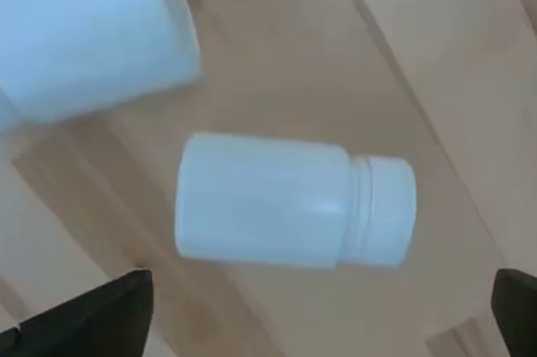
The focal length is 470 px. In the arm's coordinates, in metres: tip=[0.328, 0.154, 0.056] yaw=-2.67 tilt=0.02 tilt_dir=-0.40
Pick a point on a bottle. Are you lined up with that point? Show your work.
Bottle: at (289, 204)
Spot straight below the gripper: (318, 237)
Error right in the image ≈ -0.008 m
Error up in the image ≈ 0.010 m
Image right, in the arm's axes = (cos(yaw), sin(yaw)) = (cos(-2.67), sin(-2.67)) = (-0.891, -0.454)
Image up, in the arm's axes = (-sin(yaw), cos(yaw)) = (0.454, -0.891)
Move = error right · image right + error up · image up = -0.008 · (-0.891, -0.454) + 0.010 · (0.454, -0.891) = (0.012, -0.005) m
Goal = tip + move = (0.328, 0.154) + (0.012, -0.005) = (0.340, 0.149) m
Distance to move = √(0.012² + (-0.005)²) = 0.013 m
Lined up (within 0.02 m)? 0.013 < 0.02, so yes
